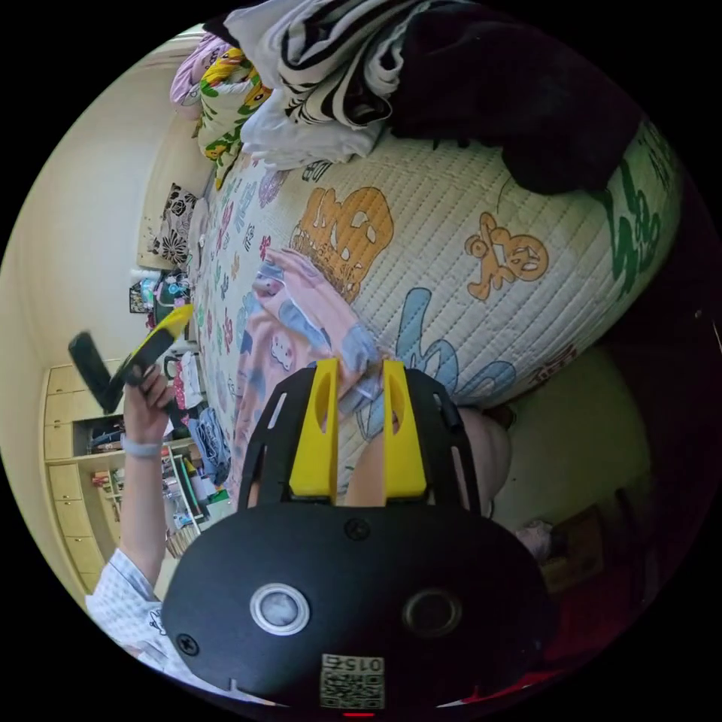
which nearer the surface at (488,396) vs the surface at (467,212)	The surface at (467,212).
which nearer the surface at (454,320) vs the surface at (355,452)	The surface at (454,320).
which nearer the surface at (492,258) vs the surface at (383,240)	The surface at (492,258).
